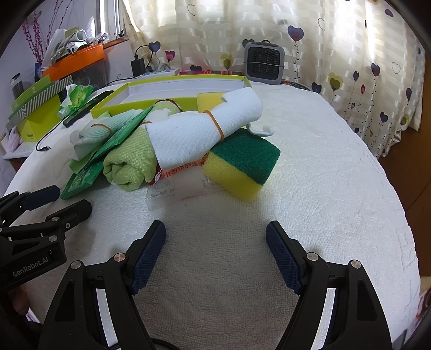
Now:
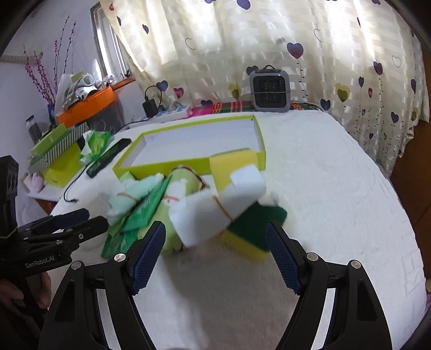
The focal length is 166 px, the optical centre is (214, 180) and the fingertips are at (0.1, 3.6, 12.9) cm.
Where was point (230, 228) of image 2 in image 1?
[218, 151]
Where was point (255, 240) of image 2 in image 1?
[246, 168]
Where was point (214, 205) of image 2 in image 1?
[203, 115]
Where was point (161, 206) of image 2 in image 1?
[138, 129]
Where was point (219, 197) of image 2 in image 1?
[210, 110]
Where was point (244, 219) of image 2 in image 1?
[233, 142]
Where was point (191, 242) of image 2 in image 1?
[171, 158]
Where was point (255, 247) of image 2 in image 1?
[246, 176]
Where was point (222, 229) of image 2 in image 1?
[208, 148]
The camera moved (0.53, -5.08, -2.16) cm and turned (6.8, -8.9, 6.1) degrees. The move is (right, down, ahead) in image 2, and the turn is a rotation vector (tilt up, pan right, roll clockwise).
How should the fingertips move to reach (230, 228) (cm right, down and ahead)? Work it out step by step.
Match in image 1: (218, 151)
Lens distortion: small
Corrected for the turn = (218, 151) rotated by (-6.8, 8.9, -6.1) degrees = (242, 169)
Disparity in y = 169 - 228 = -59 px
Pixels from centre = 169 - 180 = -11 px
Depth = (focal length * move down - pixels from centre * move ahead) / disparity = (166 * (-5.08) - (-11) * (-2.16)) / (-59) = (-843.28 - 23.76) / (-59) = -867.04 / (-59) = 14.7 cm
Right of the camera ~ 1.5 cm
Down from the camera ~ 4.4 cm
Offset = (right, down, depth) - fingertips = (1.5, 4.4, 14.7) - (0.1, 3.6, 12.9) = (1.4, 0.8, 1.8) cm
Between the fingers? no
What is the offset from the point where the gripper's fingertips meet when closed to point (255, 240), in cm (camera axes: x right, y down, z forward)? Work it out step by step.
Match in image 1: (246, 168)
Lens distortion: too large to triangulate
Depth by eye ~ 13.5 cm
Right of the camera ~ 3.6 cm
Down from the camera ~ 5.2 cm
Offset = (right, down, depth) - fingertips = (3.6, 5.2, 13.5) - (0.1, 3.6, 12.9) = (3.5, 1.6, 0.6) cm
Between the fingers? maybe
